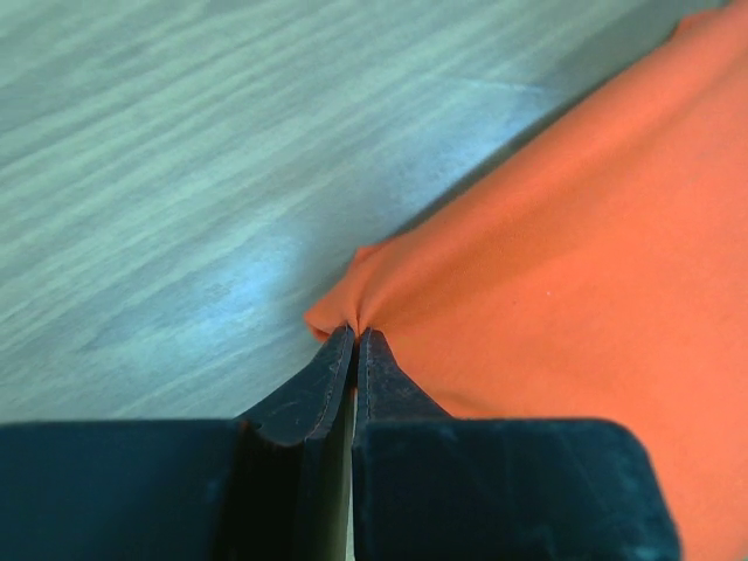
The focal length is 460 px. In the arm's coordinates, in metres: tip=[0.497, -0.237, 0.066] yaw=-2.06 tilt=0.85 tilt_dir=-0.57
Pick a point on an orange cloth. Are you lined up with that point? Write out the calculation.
Orange cloth: at (577, 286)
Going straight down, the gripper lands at: (354, 322)
Offset right in the picture ≈ 0.091 m
Offset up in the picture ≈ 0.014 m
Picture right, in the arm's axes = (cos(yaw), sin(yaw)) = (cos(-2.06), sin(-2.06)) = (-0.470, -0.883)
Picture up, in the arm's axes = (-sin(yaw), cos(yaw)) = (0.883, -0.470)
Move = offset right × picture right + offset up × picture up = 0.091 × (-0.470, -0.883) + 0.014 × (0.883, -0.470) = (-0.030, -0.087) m
Target = tip + move = (0.497, -0.237) + (-0.030, -0.087) = (0.467, -0.324) m
Length of the move = √((-0.030)² + (-0.087)²) = 0.092 m
Lined up (within 0.02 m)? 0.092 ≥ 0.02, so no
